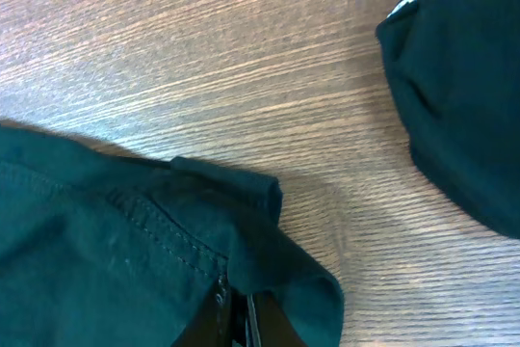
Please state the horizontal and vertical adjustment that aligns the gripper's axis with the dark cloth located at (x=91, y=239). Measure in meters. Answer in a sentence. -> The alignment correction needed for the dark cloth located at (x=91, y=239) in the gripper frame is 0.082 m to the left and 0.030 m down.
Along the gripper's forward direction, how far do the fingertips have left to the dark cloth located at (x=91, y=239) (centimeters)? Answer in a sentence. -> The approach depth from the fingertips to the dark cloth located at (x=91, y=239) is about 6.4 cm.
